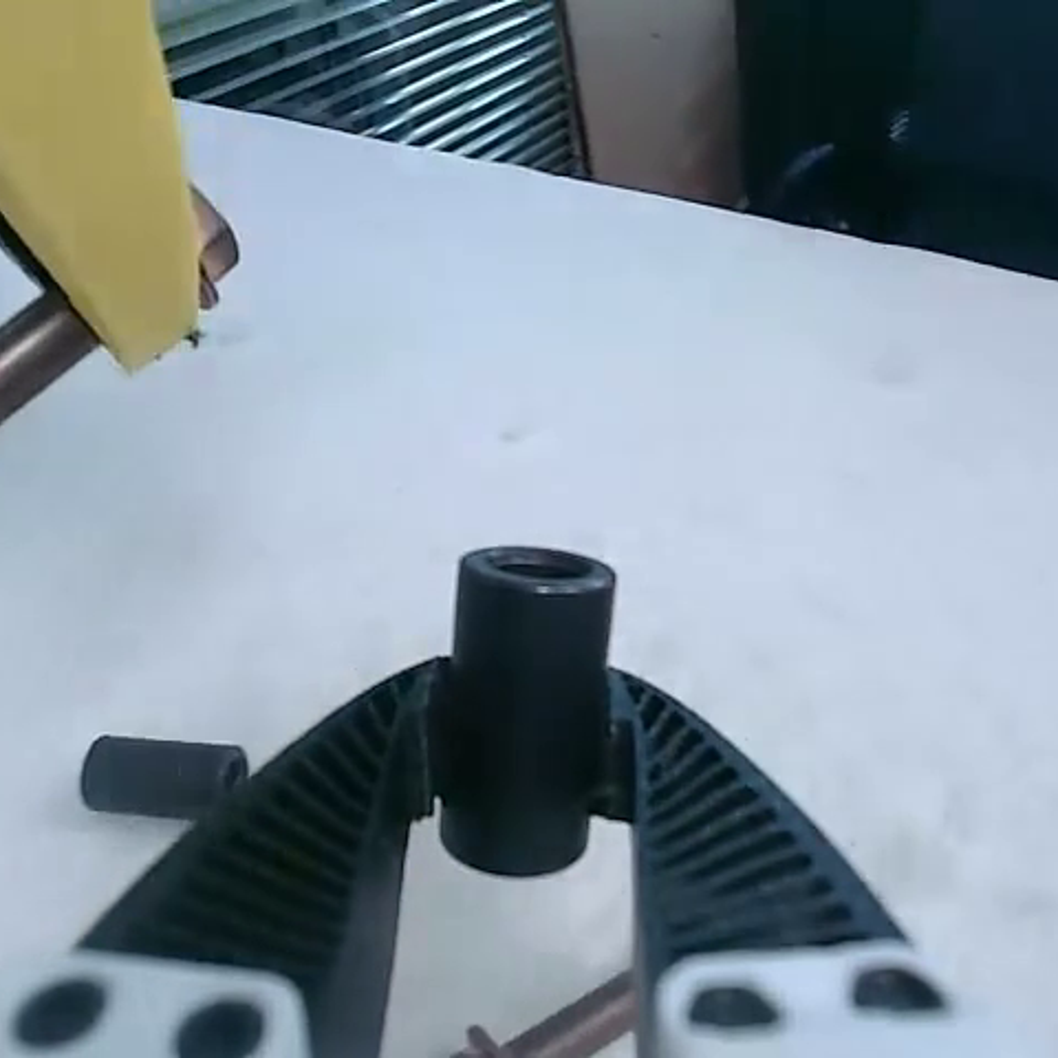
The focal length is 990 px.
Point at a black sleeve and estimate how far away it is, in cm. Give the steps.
Position in the image: (534, 642)
Edge pixels: (498, 875), (548, 550)
Apparent size = sqrt((548 - 498)^2 + (875 - 550)^2) = 329 px
Real size ≈ 4.2 cm
Depth = focal length * real size / apparent size = 990 * 4.2 / 329 = 12.6 cm
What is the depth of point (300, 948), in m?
0.082
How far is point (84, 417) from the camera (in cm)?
35.4
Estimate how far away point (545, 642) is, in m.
0.119
